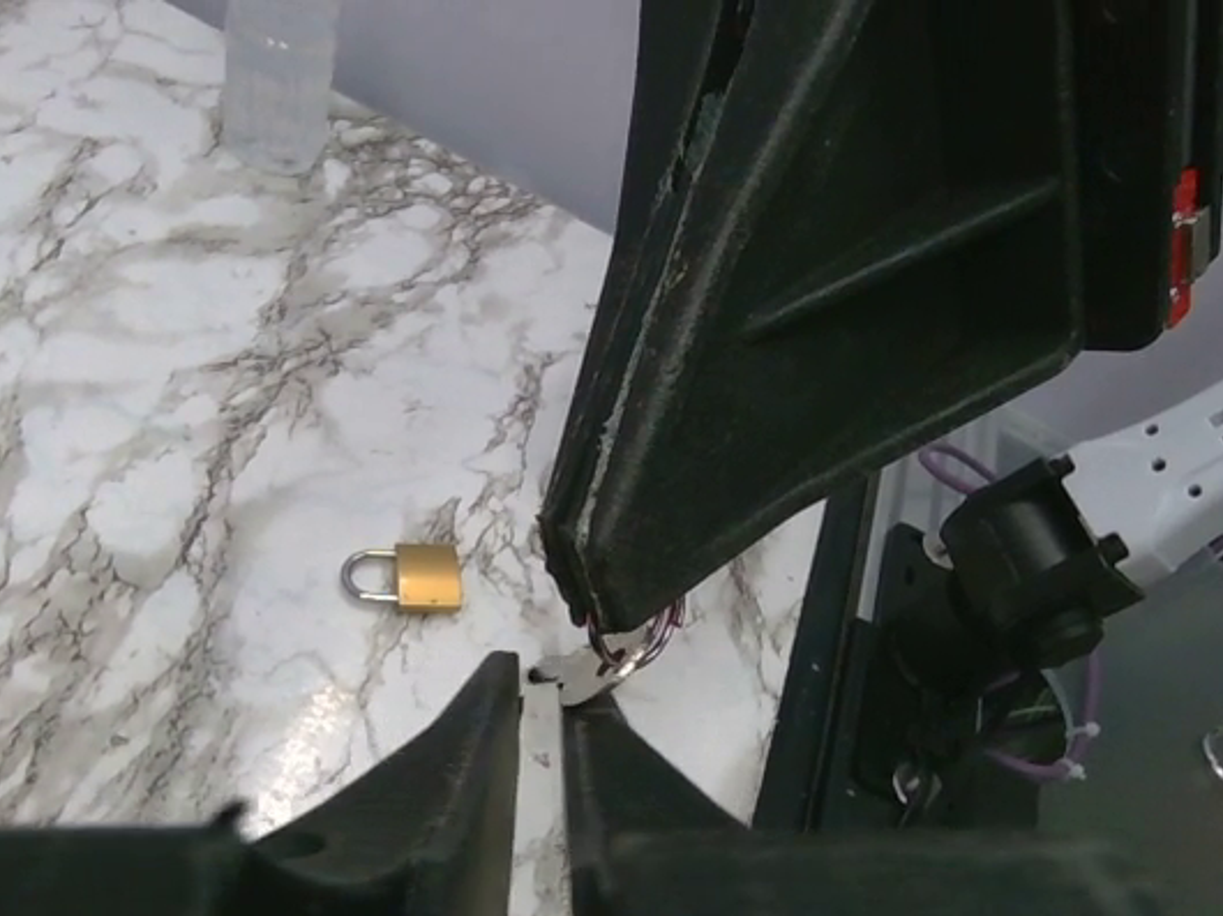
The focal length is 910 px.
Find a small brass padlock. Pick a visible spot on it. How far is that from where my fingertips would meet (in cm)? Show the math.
Where the fingertips would meet: pixel (539, 678), depth ≈ 14.9 cm
Small brass padlock: pixel (425, 589), depth ≈ 44.4 cm
Forward = object depth - fingertip depth = 44.4 - 14.9 = 29.5 cm
Right of the fingertips ≈ -6.9 cm
Down from the fingertips ≈ -0.7 cm
Total distance = sqrt(forward^2 + right^2 + down^2) = sqrt(29.5^2 + (-6.9)^2 + (-0.7)^2) = 30.3 cm
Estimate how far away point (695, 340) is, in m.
0.101
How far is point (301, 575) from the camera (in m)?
0.439
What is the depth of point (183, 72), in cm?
62.5
